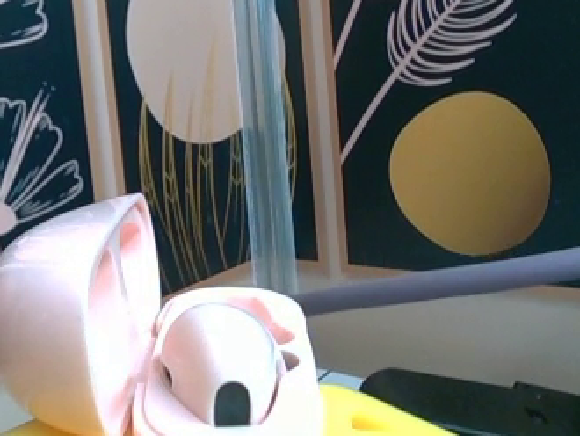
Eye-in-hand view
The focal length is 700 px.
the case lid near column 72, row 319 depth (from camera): 6.6cm
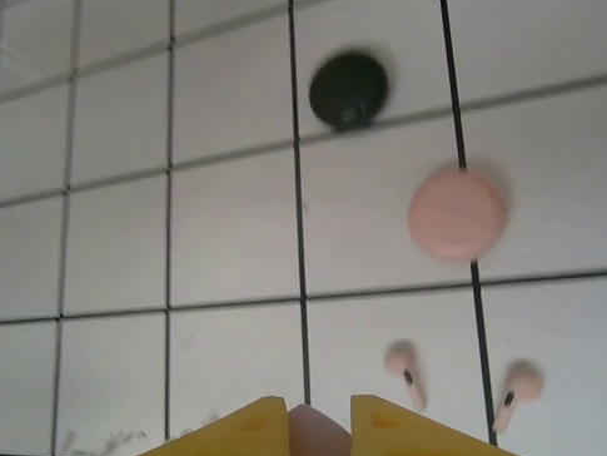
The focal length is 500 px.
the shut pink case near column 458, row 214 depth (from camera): 25.1cm
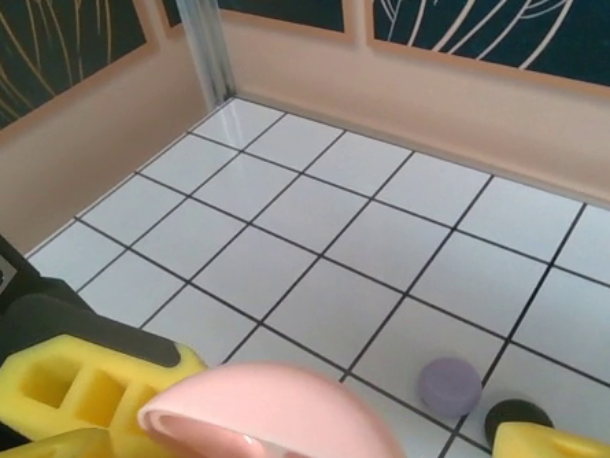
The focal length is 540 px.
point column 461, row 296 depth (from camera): 50.6cm
